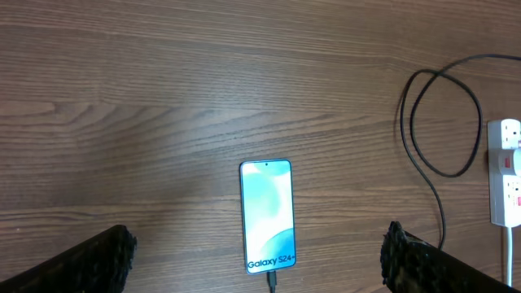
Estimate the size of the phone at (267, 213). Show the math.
True size ≈ 15.7 cm
Edge pixels: (265, 161), (271, 270)
Apparent size = √((271 - 265)² + (270 - 161)²) = 109 px
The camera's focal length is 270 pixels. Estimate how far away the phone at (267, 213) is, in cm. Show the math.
Distance = focal length × true size / apparent size = 270 × 15.7 / 109 = 38.9 cm
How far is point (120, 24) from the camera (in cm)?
33.1
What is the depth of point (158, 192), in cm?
34.1
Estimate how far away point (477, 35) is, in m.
0.52
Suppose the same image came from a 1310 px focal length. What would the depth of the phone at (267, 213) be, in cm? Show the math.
Distance = focal length × true size / apparent size = 1310 × 15.7 / 109 = 188.7 cm
